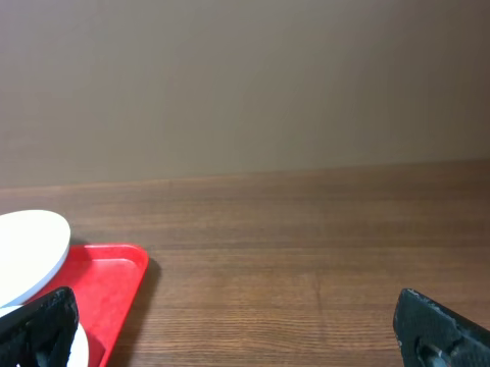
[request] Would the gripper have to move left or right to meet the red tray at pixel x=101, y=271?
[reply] The red tray at pixel x=101, y=271? left.
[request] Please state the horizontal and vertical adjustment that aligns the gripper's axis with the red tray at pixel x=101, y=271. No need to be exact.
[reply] In gripper coordinates, pointing the fingers straight at the red tray at pixel x=101, y=271 calls for a shift of 163 mm left and 190 mm down.
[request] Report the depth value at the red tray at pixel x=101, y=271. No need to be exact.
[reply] The red tray at pixel x=101, y=271 sits about 395 mm away.
